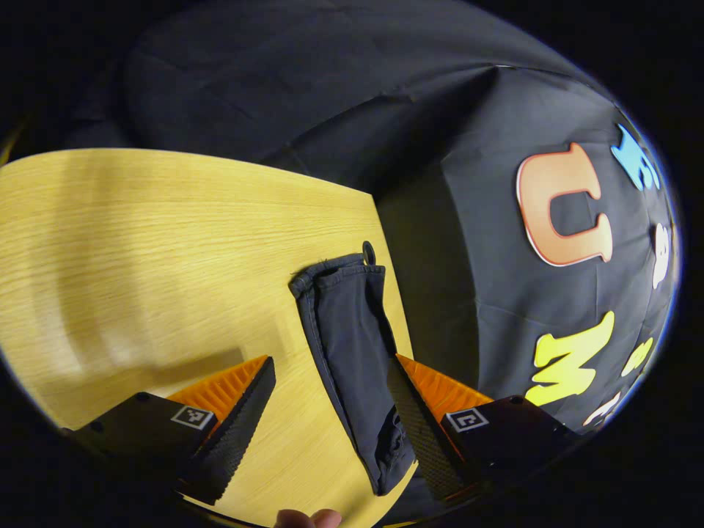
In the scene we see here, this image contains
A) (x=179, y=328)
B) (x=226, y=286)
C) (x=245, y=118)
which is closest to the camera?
(x=179, y=328)

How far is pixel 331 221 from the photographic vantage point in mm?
344

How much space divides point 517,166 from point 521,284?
29.9 cm

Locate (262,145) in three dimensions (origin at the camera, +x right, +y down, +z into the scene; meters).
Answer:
(-0.220, -0.343, 0.493)

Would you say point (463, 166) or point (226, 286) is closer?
point (226, 286)

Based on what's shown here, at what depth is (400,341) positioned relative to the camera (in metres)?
0.527

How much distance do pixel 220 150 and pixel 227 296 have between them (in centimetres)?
52.3

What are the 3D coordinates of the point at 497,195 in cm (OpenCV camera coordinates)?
(31.6, -16.9, 41.8)

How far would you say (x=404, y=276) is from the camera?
22.14 inches

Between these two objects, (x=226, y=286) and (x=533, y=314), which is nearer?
(x=226, y=286)

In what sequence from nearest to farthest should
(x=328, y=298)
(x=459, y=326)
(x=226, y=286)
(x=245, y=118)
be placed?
(x=226, y=286), (x=328, y=298), (x=245, y=118), (x=459, y=326)

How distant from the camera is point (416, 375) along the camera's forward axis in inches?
4.46

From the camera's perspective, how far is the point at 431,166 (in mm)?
466

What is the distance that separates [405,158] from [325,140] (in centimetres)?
21.1

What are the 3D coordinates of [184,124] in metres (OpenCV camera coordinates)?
(-0.370, -0.365, 0.334)

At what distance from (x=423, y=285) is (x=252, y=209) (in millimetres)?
442

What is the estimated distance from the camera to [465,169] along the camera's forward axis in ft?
1.423

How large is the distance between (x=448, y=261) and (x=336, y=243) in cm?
28.0

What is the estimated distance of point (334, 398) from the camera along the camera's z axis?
0.238m

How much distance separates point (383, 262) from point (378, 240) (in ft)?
0.189

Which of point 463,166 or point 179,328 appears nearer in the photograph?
point 179,328

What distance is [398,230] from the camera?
54.6 cm

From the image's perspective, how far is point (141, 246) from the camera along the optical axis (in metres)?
0.105
